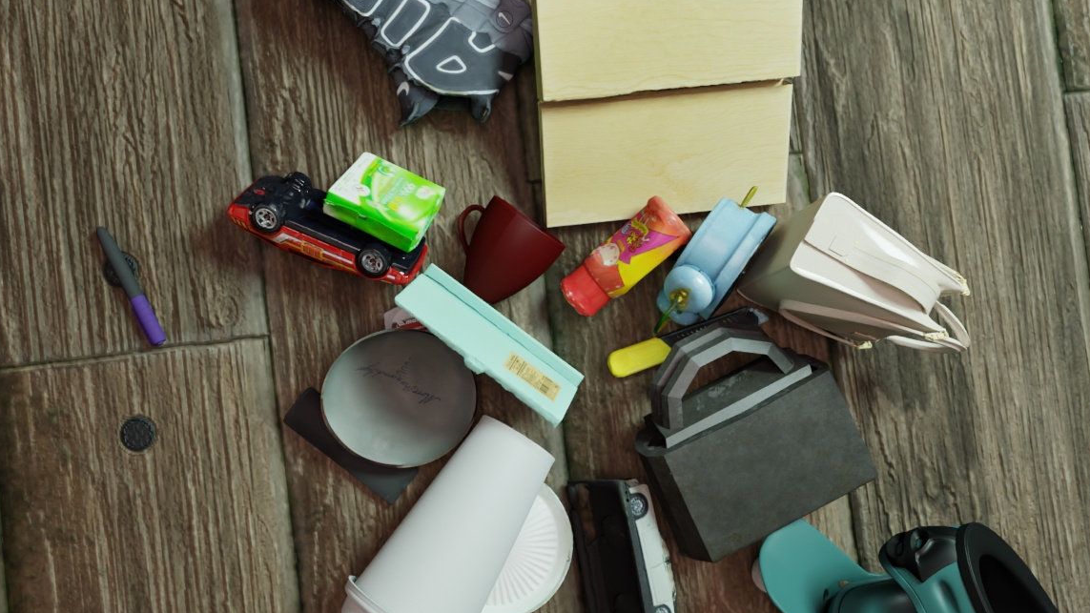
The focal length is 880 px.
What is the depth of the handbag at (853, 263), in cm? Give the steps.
Edge pixels: (762, 244), (968, 346)
Actual size across the view ≈ 21.4 cm
Size in the image = √((968 - 762)² + (346 - 244)²) = 230 px
Distance from the camera = focal length × actual size / size in the image = 880 × 21.4 / 230 = 81.9 cm
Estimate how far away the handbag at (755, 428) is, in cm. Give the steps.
Edge pixels: (648, 477), (837, 382)
Actual size across the view ≈ 20.6 cm
Size in the image = √((837 - 648)² + (477 - 382)²) = 212 px
Distance from the camera = focal length × actual size / size in the image = 880 × 20.6 / 212 = 85.5 cm
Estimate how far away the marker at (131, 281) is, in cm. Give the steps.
Edge pixels: (99, 226), (161, 344)
Actual size across the view ≈ 13.4 cm
Size in the image = √((161 - 99)² + (344 - 226)²) = 133 px
Distance from the camera = focal length × actual size / size in the image = 880 × 13.4 / 133 = 88.7 cm
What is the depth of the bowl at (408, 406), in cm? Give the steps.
Edge pixels: (320, 397), (476, 397)
Actual size across the view ≈ 15.2 cm
Size in the image = 476 - 320 = 156 px
Distance from the camera = focal length × actual size / size in the image = 880 × 15.2 / 156 = 85.7 cm
